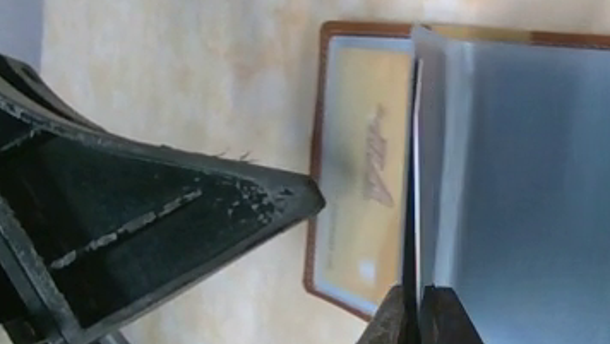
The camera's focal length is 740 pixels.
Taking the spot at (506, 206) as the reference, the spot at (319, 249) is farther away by 0.095 m.
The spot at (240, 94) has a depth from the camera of 0.348 m.
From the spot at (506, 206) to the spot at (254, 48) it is 0.170 m.
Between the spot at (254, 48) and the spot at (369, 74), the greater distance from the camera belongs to the spot at (254, 48).
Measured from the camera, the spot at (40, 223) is 0.238 m away.
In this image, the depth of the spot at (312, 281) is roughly 0.299 m.
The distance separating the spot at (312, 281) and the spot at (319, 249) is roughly 0.015 m.
